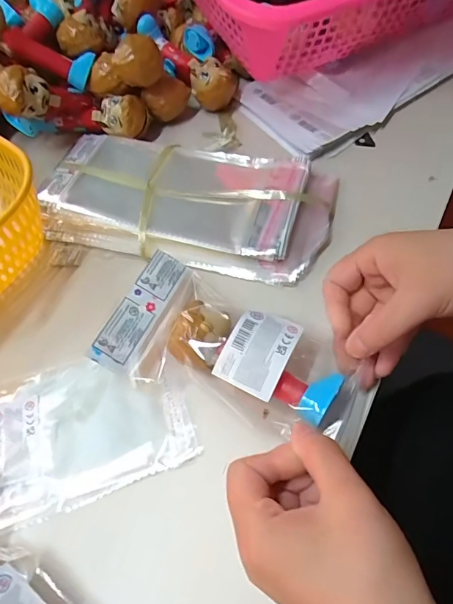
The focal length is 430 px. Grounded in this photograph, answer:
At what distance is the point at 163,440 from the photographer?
29.2 centimetres

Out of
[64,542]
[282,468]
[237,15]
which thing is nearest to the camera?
[282,468]

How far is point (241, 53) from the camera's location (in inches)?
15.75

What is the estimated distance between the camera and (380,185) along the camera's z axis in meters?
0.37

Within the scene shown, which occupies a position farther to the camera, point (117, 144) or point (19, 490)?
point (117, 144)

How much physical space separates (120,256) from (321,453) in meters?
0.24

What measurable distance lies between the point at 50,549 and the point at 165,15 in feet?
1.75

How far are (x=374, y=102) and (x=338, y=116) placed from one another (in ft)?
0.14

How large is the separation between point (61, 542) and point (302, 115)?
1.336 feet

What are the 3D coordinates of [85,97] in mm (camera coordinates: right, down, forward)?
(-146, -211, 440)

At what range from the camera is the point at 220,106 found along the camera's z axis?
44.9cm

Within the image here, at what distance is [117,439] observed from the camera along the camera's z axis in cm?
29.8

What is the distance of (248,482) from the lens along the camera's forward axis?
0.22 m

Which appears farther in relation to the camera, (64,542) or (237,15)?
(237,15)

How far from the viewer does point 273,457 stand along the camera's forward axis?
0.24 m

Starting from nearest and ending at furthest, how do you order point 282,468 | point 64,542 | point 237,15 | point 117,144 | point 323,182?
1. point 282,468
2. point 64,542
3. point 237,15
4. point 323,182
5. point 117,144

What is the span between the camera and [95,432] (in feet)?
0.99

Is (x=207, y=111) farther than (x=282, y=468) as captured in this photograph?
Yes

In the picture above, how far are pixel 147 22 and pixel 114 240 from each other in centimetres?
24.9

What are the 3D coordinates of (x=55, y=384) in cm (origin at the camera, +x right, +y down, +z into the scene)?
(-13.0, 6.3, 32.4)

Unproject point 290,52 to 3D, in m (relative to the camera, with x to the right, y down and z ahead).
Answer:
(0.057, -0.221, 0.377)

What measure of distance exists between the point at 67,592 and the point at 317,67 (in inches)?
18.85

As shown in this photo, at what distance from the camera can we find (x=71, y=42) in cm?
43.0
